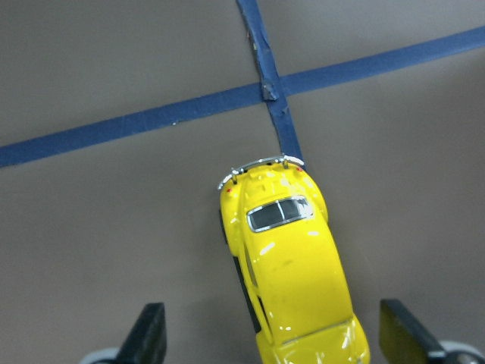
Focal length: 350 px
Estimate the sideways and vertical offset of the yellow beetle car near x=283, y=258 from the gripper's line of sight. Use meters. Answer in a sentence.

I'd say 0.004 meters to the right and 0.031 meters up.

